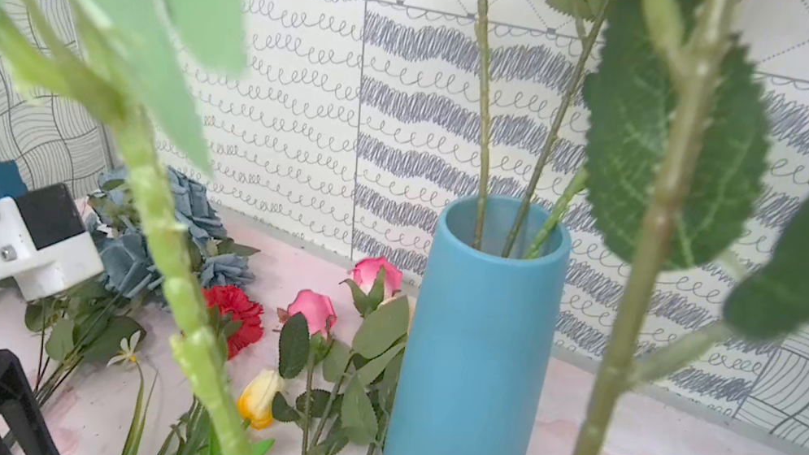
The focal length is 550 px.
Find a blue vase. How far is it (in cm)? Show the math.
Location: (471, 376)
Edge pixels: (405, 352), (542, 383)
Size in the image = √((542 − 405)² + (383 − 352)²) = 140 px
True size ≈ 8.0 cm
Distance = focal length × true size ÷ size in the image = 550 × 8.0 ÷ 140 = 31.4 cm
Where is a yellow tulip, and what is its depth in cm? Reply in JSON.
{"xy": [261, 397], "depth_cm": 42.6}
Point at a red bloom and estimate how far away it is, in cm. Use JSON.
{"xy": [235, 306], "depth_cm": 48.6}
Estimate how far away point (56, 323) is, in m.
0.50
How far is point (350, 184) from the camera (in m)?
0.62
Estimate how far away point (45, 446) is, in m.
0.23
